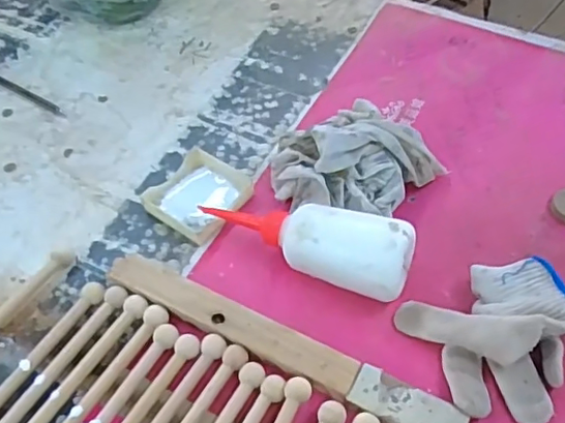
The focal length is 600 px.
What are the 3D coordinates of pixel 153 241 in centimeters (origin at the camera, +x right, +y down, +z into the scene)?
(-11.1, 2.6, 52.1)

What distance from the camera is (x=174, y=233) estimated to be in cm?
52.5

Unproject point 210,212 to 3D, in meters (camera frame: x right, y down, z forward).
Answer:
(-0.060, 0.001, 0.506)

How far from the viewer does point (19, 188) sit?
0.565m

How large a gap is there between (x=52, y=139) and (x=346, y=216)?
317 millimetres

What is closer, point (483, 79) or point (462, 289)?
point (462, 289)

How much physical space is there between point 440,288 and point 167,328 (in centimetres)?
21.7

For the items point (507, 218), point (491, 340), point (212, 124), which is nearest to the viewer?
point (491, 340)

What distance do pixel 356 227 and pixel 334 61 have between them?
10.64 inches

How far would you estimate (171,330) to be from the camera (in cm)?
45.2

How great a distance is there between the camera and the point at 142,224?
0.532m

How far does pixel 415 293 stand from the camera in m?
0.468

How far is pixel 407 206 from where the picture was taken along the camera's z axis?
52.7 cm

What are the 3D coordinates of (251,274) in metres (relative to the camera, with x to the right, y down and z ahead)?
(-0.025, 0.052, 0.493)

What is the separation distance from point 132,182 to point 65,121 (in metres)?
0.111

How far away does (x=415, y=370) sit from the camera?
1.426 feet

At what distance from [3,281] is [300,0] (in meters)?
0.453

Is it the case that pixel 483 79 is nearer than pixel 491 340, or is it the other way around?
pixel 491 340

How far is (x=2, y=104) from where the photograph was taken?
0.632m

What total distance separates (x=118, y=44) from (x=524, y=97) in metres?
0.442

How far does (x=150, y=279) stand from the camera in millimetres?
473

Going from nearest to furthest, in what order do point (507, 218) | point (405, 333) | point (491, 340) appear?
point (491, 340), point (405, 333), point (507, 218)
